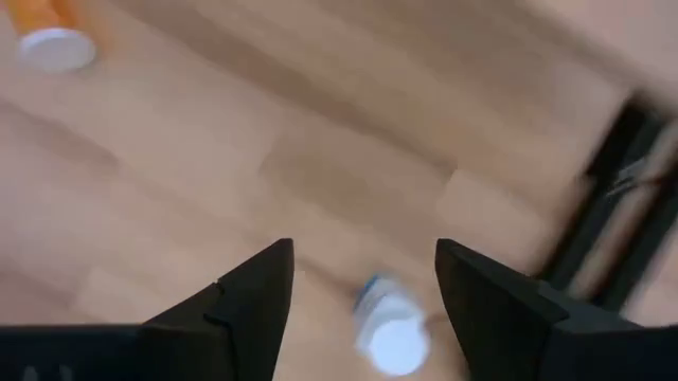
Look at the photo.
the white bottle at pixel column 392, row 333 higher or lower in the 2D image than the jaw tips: Lower.
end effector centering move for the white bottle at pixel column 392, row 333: Right by 26 mm, down by 111 mm.
